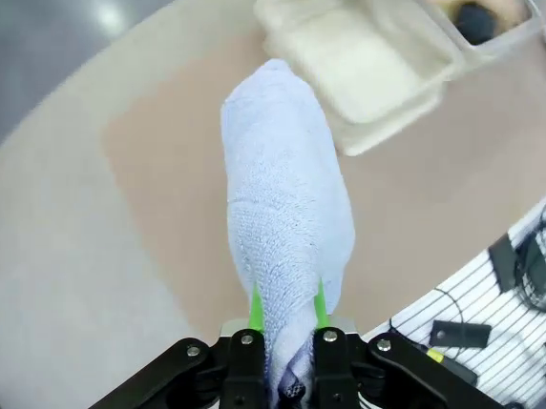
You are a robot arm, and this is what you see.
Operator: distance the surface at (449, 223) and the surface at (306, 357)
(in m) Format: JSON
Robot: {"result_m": 0.519}
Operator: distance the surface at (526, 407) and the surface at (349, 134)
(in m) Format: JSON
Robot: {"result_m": 0.814}
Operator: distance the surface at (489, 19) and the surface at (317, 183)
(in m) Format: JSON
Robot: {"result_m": 0.585}
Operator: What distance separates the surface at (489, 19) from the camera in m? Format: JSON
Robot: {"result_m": 0.478}
